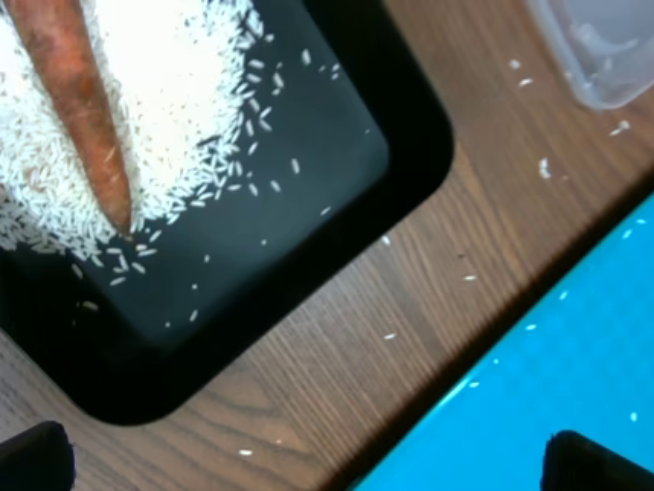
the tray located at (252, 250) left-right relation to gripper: Left.
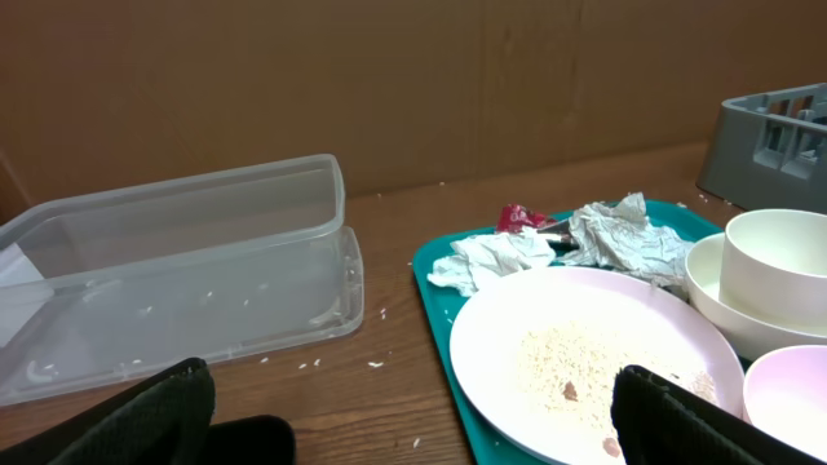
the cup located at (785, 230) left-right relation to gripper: Right.
